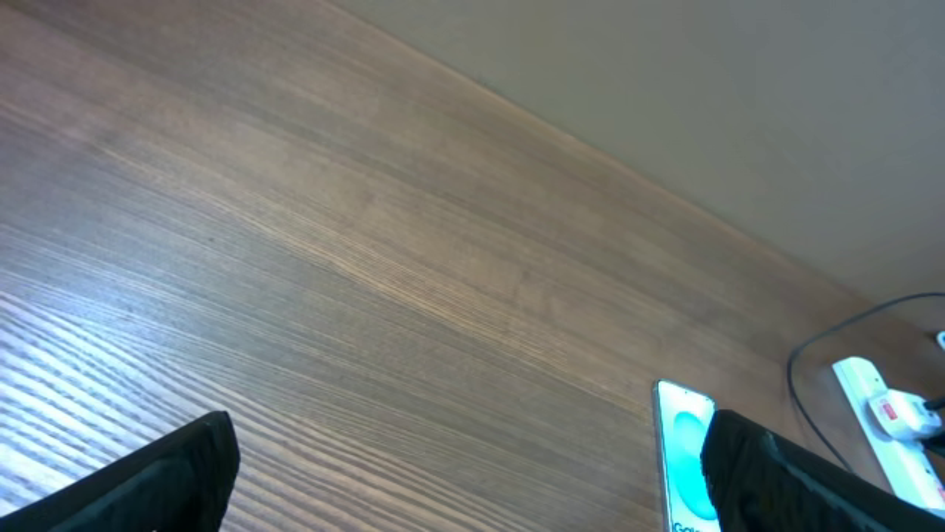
The phone: nearer than 700 mm to the end effector's fingertips? Return a boolean.

True

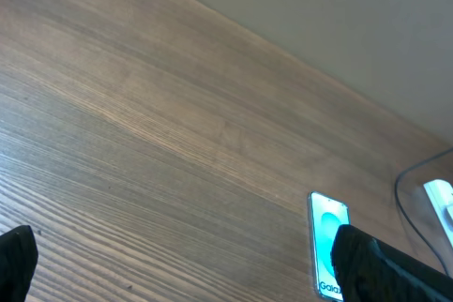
The phone: nearer than 600 mm to the end effector's fingertips? Return a boolean.

True

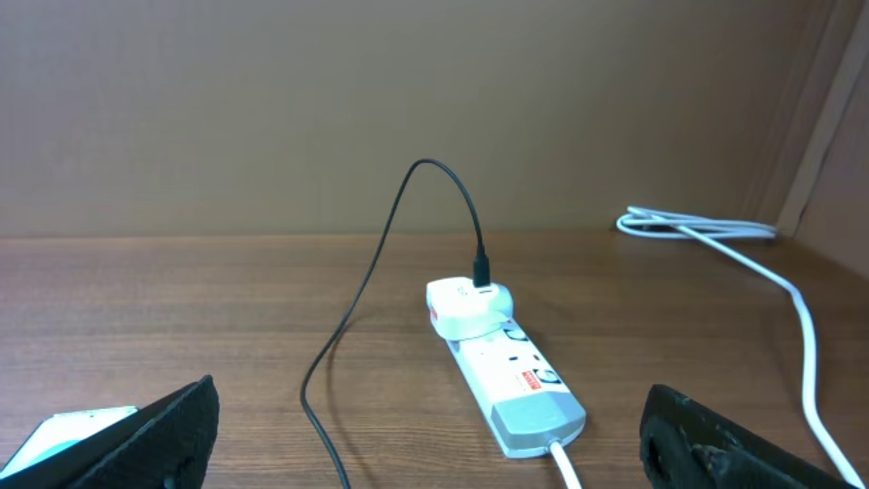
The phone: nearer than 550 mm to the end effector's fingertips? Return a boolean.

True

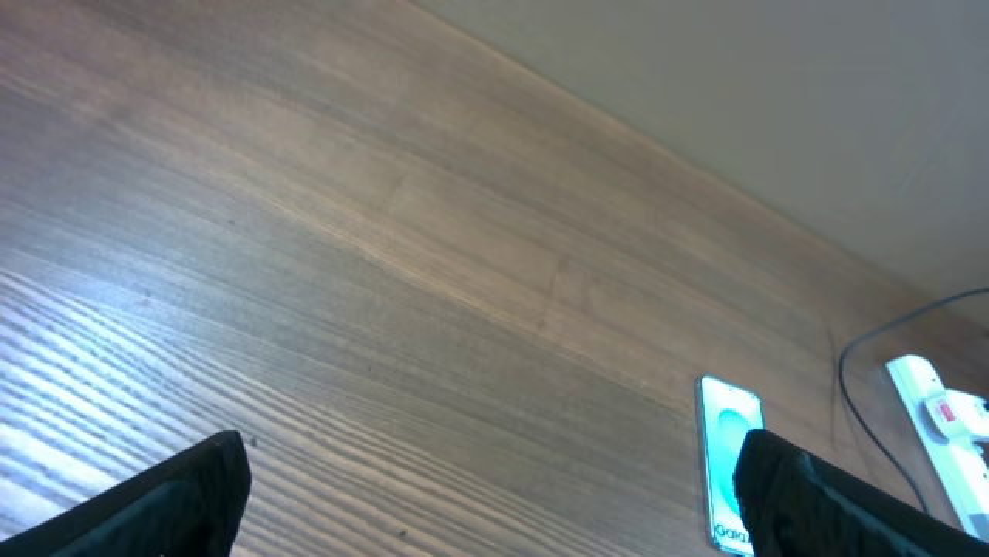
The phone: nearer than 960 mm to the end effector's fingertips? Return a boolean.

True

